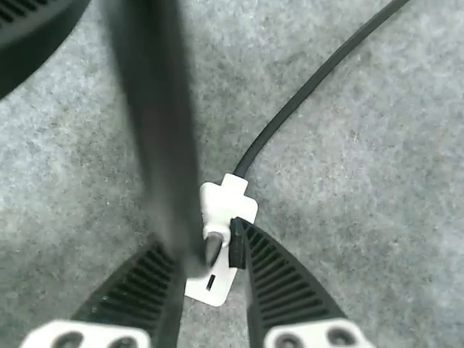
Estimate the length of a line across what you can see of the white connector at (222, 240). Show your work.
Physical span ≈ 5.7 cm
Endpoints: (213, 305), (232, 175)
Apparent span = sqrt((232 - 213)^2 + (305 - 175)^2) = 131 px
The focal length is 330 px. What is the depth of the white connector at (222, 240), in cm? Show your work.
Distance = focal length * physical span / apparent span = 330 * 5.7 / 131 = 14.4 cm
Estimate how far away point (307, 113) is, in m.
0.16
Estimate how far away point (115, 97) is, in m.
0.16
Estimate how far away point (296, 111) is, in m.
0.16
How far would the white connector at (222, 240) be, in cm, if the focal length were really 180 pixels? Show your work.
Distance = focal length * physical span / apparent span = 180 * 5.7 / 131 = 7.8 cm
